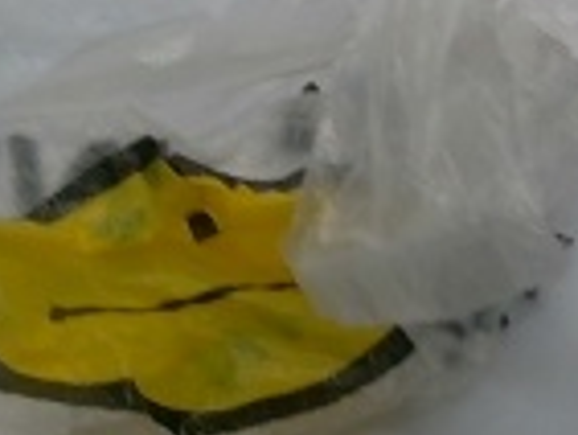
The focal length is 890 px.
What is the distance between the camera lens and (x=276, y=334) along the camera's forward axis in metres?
0.161

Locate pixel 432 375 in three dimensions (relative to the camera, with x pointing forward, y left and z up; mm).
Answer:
(187, -30, -33)

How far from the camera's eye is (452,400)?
0.184m

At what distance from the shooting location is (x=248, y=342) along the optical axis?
0.525 ft

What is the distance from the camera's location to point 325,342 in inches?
6.44

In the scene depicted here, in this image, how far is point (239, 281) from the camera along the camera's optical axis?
0.522 feet

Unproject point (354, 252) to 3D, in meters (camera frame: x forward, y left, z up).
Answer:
(0.148, -0.011, -0.006)

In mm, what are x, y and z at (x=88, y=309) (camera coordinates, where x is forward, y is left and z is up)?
(154, 35, -16)

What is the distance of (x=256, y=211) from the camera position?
0.155 meters

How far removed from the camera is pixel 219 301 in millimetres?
160

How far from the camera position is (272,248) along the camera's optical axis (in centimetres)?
15.8

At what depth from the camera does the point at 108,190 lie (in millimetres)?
153
